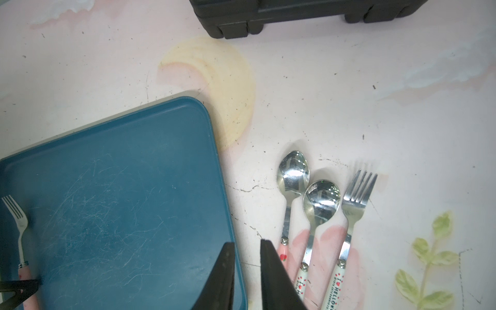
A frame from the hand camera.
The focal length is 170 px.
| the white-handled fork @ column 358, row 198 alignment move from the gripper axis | Right: 0.123 m, then down: 0.040 m |
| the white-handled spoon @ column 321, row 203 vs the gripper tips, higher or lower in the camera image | Higher |
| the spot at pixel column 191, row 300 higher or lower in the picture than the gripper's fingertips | Lower |
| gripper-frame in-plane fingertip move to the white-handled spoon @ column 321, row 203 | Right: 0.076 m, then down: 0.035 m |
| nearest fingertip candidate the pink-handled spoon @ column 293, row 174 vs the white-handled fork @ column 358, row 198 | The pink-handled spoon |
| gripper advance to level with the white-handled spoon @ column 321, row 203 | 0.074 m |
